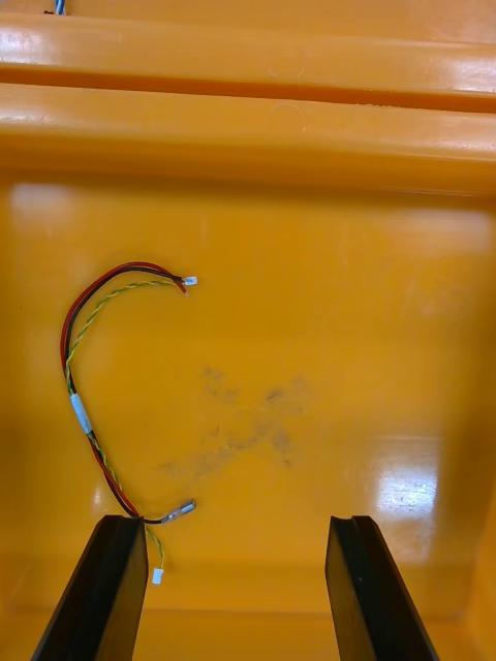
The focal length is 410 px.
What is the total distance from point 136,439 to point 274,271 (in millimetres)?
120

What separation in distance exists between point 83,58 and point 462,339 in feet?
0.70

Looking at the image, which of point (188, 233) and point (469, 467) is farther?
point (469, 467)

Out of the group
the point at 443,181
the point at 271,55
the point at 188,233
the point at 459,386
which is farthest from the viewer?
the point at 459,386

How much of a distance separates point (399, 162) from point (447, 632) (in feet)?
0.96

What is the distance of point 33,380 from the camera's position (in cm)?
21.9

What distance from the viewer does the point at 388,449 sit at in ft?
0.77

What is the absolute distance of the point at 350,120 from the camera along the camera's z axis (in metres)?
0.13

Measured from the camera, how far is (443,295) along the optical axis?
8.35 inches

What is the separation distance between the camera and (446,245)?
20.5 centimetres

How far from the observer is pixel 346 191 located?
197mm

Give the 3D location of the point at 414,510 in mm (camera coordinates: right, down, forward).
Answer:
(107, 110, 246)

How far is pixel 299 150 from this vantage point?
13.4 centimetres

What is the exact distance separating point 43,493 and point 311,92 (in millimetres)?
244

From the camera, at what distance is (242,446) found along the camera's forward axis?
231 millimetres

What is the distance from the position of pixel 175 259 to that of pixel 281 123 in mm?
93

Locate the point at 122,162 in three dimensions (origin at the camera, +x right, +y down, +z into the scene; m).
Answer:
(-0.048, -0.068, 0.165)

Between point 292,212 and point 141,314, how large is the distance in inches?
3.63

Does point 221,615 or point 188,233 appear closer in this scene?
point 188,233

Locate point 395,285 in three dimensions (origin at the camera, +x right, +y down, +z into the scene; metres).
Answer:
(0.080, -0.023, 0.210)

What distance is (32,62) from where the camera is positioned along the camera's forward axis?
0.12 m

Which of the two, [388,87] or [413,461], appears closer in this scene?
[388,87]

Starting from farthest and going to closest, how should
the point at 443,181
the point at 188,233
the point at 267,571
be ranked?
the point at 267,571 → the point at 188,233 → the point at 443,181
